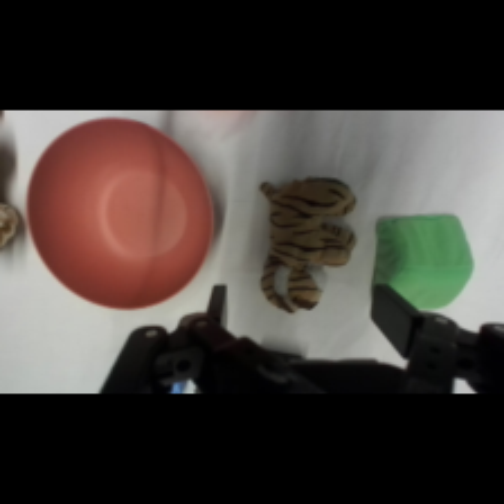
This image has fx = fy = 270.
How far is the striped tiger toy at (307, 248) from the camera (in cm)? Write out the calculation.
True size ≈ 12.7 cm
Edges: (306, 178), (309, 309)
Size in the image = √((309 − 306)² + (309 − 178)²) = 131 px
Depth = focal length × true size / size in the image = 270 × 12.7 / 131 = 26.2 cm
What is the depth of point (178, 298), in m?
0.33
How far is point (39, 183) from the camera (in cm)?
25.5
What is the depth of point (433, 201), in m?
0.29
